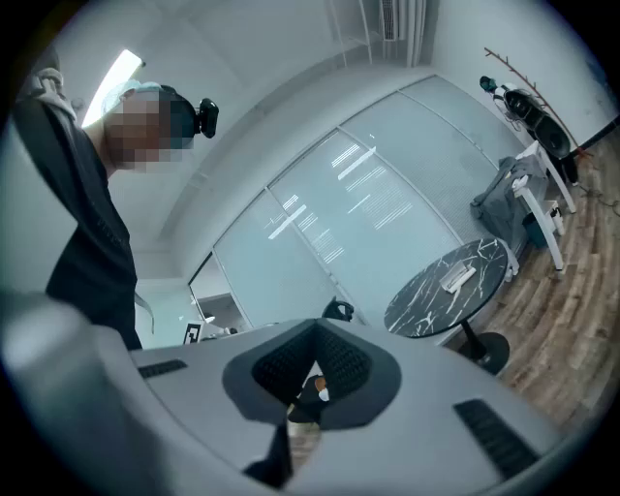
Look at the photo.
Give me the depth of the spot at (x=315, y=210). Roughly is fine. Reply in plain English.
136 cm from the camera.
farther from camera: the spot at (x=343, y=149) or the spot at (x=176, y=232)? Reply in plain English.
the spot at (x=176, y=232)
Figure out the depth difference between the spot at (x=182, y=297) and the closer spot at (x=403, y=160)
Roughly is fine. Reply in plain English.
Looks like 62 cm.
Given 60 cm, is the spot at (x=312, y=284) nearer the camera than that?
nope
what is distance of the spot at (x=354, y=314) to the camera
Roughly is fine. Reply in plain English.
Somewhere near 117 cm.
